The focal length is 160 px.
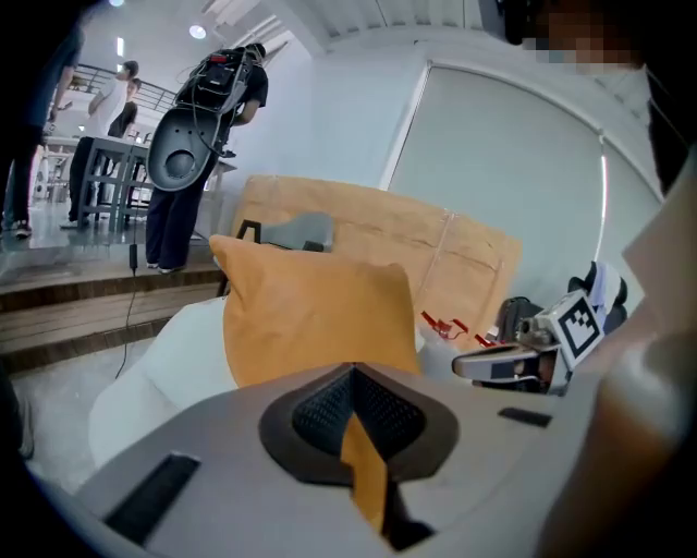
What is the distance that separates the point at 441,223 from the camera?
73.9 centimetres

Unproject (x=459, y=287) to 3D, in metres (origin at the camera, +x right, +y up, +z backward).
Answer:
(0.538, -0.042, -0.727)

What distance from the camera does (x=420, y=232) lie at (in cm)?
78.0

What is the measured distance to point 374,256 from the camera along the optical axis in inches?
34.42

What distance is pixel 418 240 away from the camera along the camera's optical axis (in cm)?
78.6

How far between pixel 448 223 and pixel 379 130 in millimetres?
757

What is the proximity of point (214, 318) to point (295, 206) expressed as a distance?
0.993 metres

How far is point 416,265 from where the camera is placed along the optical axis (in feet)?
2.622

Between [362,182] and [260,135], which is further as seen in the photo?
[260,135]

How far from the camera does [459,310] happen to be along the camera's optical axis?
0.729 m

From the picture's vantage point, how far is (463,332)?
55.5 cm

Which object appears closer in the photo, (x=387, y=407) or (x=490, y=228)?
(x=387, y=407)

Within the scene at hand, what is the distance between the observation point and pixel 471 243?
2.274 feet

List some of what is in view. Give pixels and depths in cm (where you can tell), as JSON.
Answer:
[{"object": "large brown paper-wrapped panel", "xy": [435, 240], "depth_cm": 75.7}, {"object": "cushion", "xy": [317, 316]}]

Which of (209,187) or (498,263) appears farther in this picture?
(209,187)

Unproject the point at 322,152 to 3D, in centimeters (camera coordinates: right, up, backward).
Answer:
(-19.4, 90.0, -98.7)

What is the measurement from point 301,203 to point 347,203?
1.124ft

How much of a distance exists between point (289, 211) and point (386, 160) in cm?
72.1
